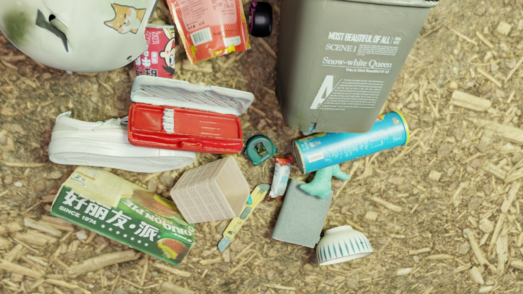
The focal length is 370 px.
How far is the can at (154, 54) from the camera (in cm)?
61.9
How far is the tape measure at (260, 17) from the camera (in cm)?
63.0
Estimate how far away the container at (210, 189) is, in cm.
69.2
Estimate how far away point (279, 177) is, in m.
0.739
